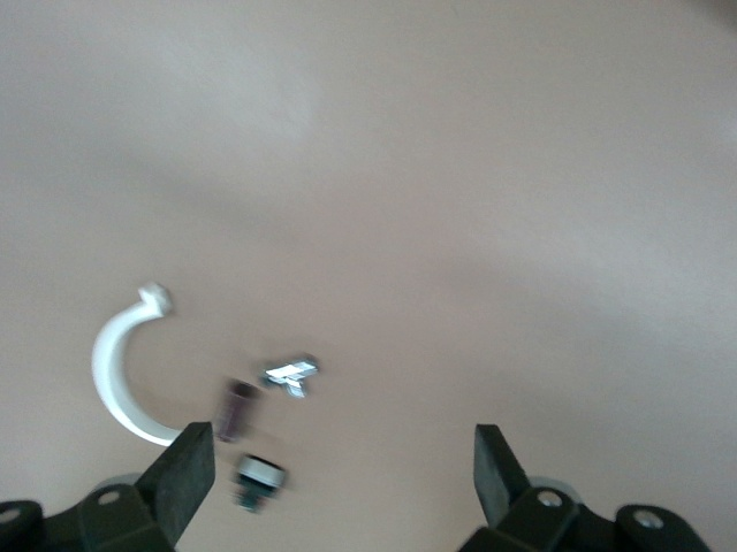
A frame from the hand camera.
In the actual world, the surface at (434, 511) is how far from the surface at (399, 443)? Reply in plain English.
approx 3.8 in
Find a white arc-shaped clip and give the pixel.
(116, 374)
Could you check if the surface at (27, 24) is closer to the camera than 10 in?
No.
